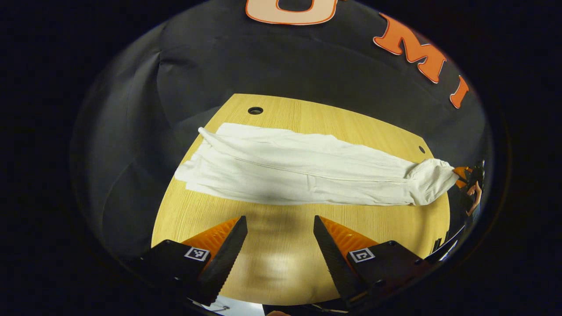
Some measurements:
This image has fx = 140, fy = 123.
Please tell me whether the cuffs seen at 193,164 or the wooden counter seen at 281,259 is farther from the camera. Tell me briefly.
=> The more distant is the cuffs.
Please tell me whether point 199,91 or the white trousers seen at 307,169 is farther from the camera. Tell me briefly.
=> The more distant is point 199,91.
Please tell me whether point 178,116 or point 365,241 is farther from the camera. Tell me briefly.
=> The more distant is point 178,116.
